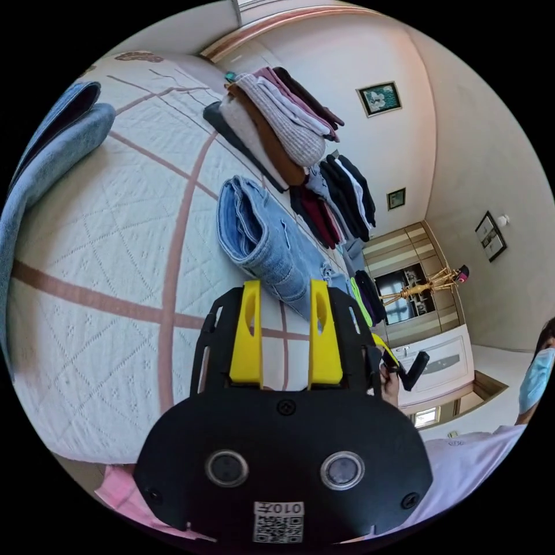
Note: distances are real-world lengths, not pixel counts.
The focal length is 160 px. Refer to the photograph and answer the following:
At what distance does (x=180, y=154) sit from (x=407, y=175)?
3.851 m

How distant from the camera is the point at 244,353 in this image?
72mm

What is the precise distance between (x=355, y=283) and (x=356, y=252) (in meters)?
3.015

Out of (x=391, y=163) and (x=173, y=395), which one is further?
(x=391, y=163)

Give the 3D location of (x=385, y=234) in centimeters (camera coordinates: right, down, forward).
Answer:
(312.8, -141.3, 401.1)

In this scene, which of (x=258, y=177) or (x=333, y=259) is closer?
(x=258, y=177)

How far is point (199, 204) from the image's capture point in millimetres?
204

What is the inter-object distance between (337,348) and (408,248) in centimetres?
511.8

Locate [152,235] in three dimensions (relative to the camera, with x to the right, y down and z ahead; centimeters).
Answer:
(-13.1, -4.9, 13.4)

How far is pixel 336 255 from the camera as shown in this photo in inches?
44.94

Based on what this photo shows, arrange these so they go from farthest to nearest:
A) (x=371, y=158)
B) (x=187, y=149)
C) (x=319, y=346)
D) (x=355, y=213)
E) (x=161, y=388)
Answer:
(x=371, y=158) > (x=355, y=213) > (x=187, y=149) > (x=161, y=388) > (x=319, y=346)

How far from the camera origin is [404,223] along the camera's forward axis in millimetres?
3543

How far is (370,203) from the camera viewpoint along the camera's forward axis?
600mm

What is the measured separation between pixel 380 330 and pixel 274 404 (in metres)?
4.726

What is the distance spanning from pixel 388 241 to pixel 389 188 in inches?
73.17

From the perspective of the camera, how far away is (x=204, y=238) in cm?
19.4

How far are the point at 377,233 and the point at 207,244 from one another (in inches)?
194.95

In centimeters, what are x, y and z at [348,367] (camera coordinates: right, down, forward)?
(3.2, 3.8, 6.4)

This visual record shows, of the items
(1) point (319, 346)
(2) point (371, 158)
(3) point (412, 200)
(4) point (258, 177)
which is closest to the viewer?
(1) point (319, 346)

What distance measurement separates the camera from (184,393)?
11.2 cm

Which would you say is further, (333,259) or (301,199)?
(333,259)

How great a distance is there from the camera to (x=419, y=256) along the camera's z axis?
3.386 metres

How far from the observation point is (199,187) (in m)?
0.212
